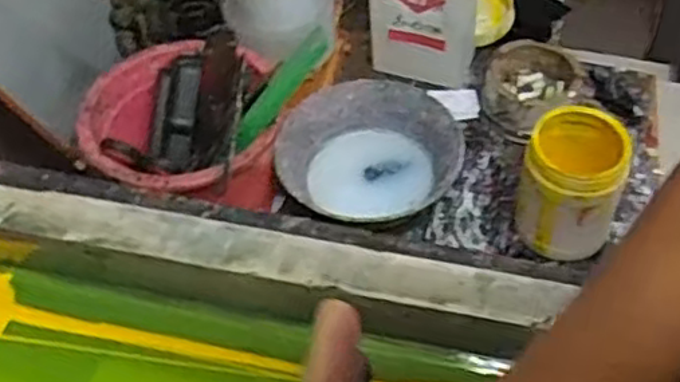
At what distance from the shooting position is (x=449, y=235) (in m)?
0.716

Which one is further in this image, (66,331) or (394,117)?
(394,117)

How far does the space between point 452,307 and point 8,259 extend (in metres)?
0.273

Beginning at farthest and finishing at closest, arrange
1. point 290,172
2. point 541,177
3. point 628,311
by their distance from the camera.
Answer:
1. point 290,172
2. point 541,177
3. point 628,311

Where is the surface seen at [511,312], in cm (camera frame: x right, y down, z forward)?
(9.5, 6.6, 45.0)

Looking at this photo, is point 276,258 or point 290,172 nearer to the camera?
point 276,258

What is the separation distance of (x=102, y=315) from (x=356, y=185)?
0.916 feet

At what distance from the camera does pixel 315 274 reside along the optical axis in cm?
47.3

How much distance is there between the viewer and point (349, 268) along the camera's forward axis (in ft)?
1.556

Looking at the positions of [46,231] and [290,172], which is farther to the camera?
[290,172]

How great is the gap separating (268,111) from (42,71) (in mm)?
504

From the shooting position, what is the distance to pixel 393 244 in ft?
1.769

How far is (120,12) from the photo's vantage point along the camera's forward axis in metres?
0.717

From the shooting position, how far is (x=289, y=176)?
71.6 centimetres

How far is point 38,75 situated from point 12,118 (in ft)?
1.077

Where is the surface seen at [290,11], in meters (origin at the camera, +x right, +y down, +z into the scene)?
(-0.042, -0.160, 0.732)

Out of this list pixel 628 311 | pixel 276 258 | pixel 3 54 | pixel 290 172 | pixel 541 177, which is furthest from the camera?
pixel 3 54

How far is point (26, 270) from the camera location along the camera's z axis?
530 mm

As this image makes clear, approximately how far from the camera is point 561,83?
0.792 m

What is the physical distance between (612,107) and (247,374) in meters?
0.474

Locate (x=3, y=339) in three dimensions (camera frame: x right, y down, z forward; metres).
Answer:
(-0.187, 0.082, 0.503)

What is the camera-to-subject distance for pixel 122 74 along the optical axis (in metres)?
0.699

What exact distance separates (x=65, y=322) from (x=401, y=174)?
0.321 meters
